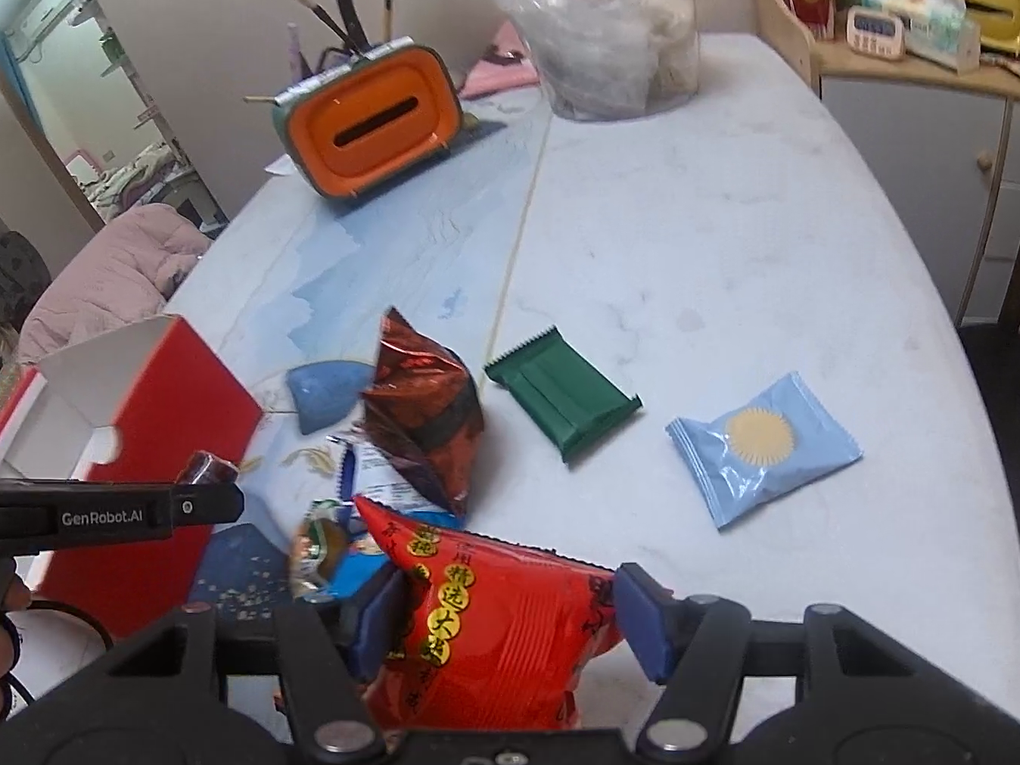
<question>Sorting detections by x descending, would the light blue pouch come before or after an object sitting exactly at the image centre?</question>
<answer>before</answer>
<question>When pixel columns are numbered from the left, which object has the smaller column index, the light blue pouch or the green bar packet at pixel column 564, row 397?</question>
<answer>the green bar packet</answer>
